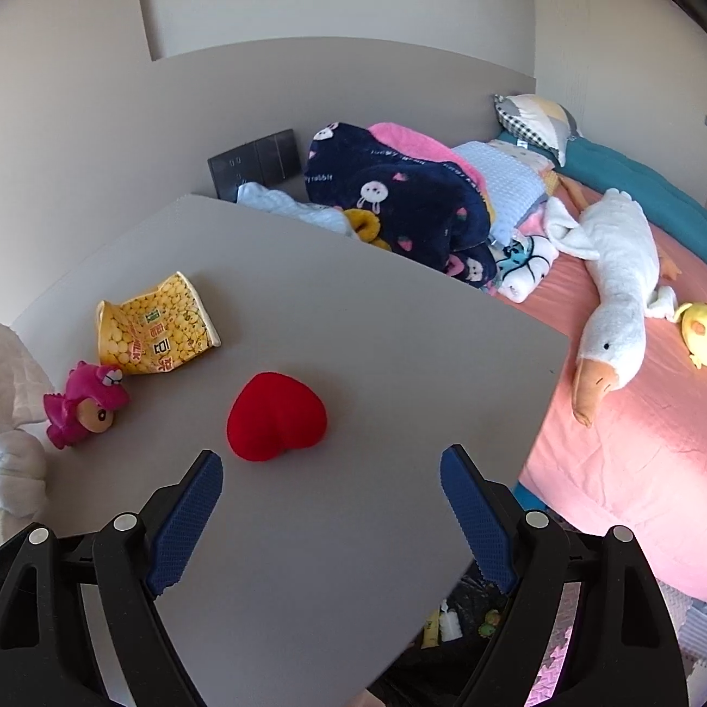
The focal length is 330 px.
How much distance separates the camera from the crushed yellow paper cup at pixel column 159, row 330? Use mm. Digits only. 206
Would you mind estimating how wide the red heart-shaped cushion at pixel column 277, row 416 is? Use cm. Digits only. 4.6
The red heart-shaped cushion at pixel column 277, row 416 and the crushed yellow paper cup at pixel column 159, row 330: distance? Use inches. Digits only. 4.7
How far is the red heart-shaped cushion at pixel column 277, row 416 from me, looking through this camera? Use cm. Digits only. 15.0
